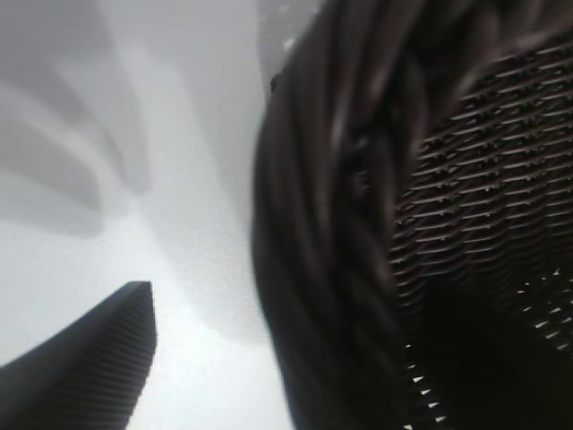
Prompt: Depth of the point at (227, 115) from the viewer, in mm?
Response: 161mm

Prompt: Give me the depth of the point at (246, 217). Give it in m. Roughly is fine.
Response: 0.17m

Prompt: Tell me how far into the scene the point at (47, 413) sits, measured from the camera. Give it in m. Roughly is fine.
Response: 0.07m

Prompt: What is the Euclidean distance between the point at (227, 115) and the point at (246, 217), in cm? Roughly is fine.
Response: 4cm

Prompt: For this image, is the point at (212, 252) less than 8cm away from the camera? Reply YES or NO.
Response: NO

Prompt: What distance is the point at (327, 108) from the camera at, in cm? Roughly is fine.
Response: 17cm

